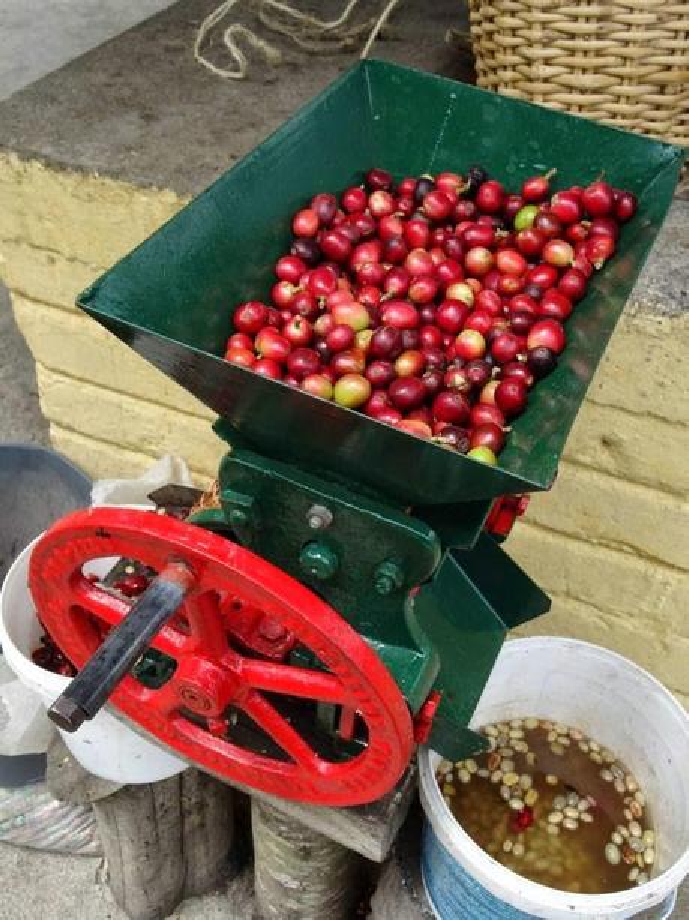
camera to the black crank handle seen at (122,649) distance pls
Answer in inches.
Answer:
approx. 32.5 inches
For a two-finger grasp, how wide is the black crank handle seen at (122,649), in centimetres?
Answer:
approx. 2.1 centimetres
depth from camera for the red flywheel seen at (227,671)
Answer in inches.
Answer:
approx. 36.0 inches
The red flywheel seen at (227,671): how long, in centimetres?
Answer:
approx. 26.3 centimetres
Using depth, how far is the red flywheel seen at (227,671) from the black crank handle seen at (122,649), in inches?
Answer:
approx. 4.2 inches
